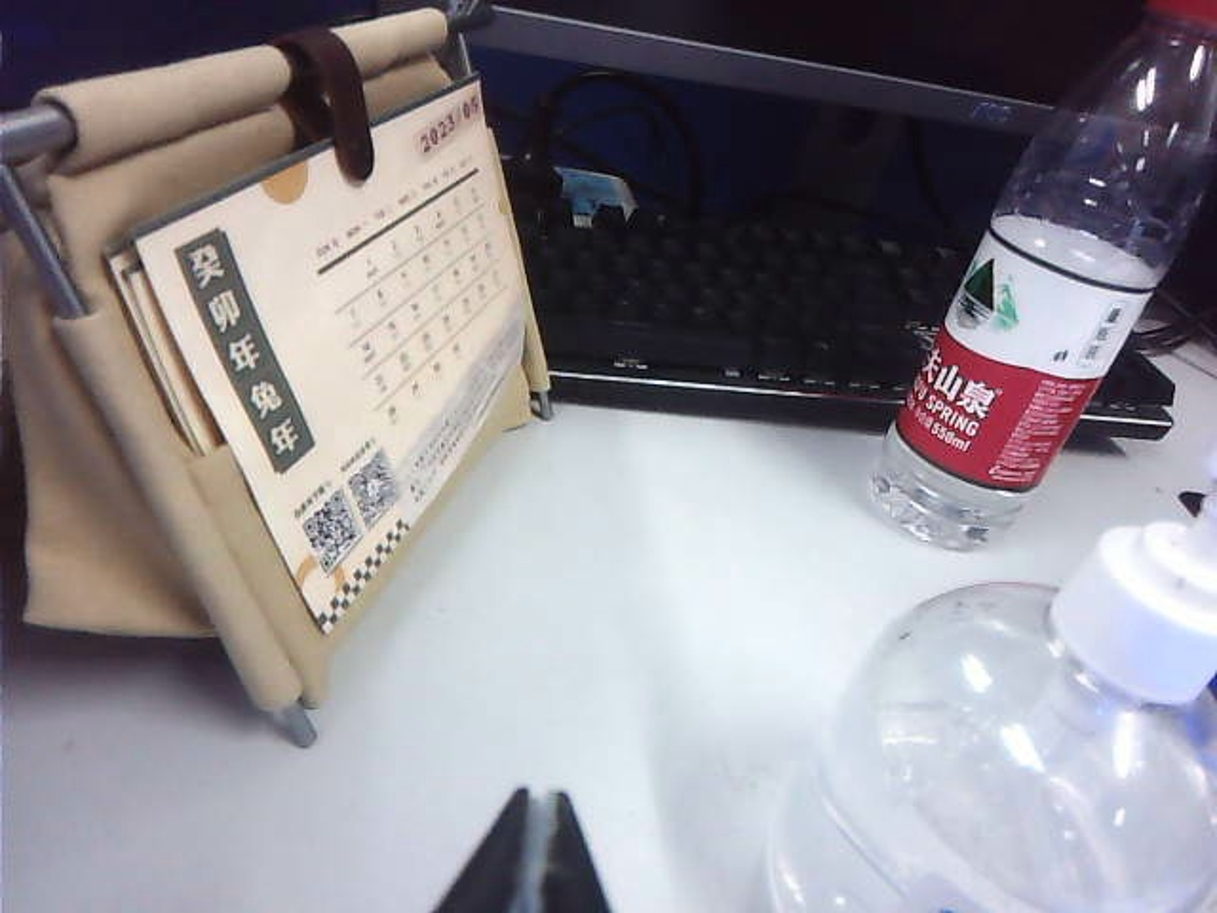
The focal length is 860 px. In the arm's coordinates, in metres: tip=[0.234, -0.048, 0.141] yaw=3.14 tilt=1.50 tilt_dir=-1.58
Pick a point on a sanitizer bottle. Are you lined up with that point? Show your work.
Sanitizer bottle: pixel (989, 780)
Where the gripper would land if lowered vertically: below the image
Gap right in the image ~ 0.092 m
Gap up in the image ~ 0.052 m
Image right, in the arm's axes = (cos(yaw), sin(yaw)) = (cos(3.14), sin(3.14)) = (-1.000, 0.002)
Image up, in the arm's axes = (-sin(yaw), cos(yaw)) = (-0.002, -1.000)
Move = gap right * image right + gap up * image up = 0.092 * (-1.000, 0.002) + 0.052 * (-0.002, -1.000) = (-0.092, -0.052) m
New position = tip + move = (0.234, -0.048) + (-0.092, -0.052) = (0.142, -0.100) m
Length of the move = sqrt((-0.092)**2 + (-0.052)**2) = 0.106 m
Lined up (within 0.02 m)? 0.106 >= 0.02, so no
